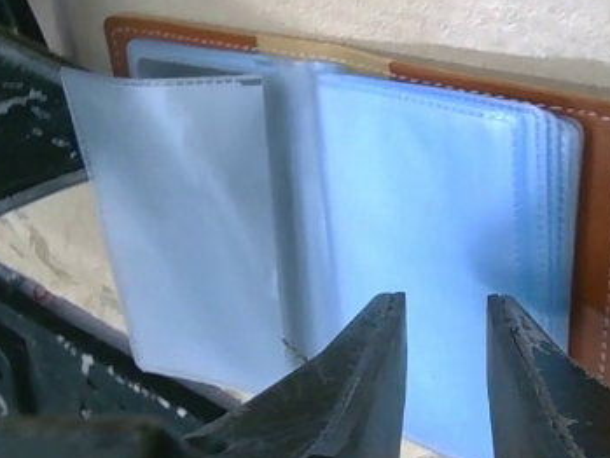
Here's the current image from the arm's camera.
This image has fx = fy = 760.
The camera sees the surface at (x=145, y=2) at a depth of 0.218 m.
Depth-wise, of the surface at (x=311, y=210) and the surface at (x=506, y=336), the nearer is the surface at (x=506, y=336).
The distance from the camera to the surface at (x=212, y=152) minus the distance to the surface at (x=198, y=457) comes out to 0.149 m.
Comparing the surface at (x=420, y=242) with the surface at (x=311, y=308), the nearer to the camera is the surface at (x=420, y=242).
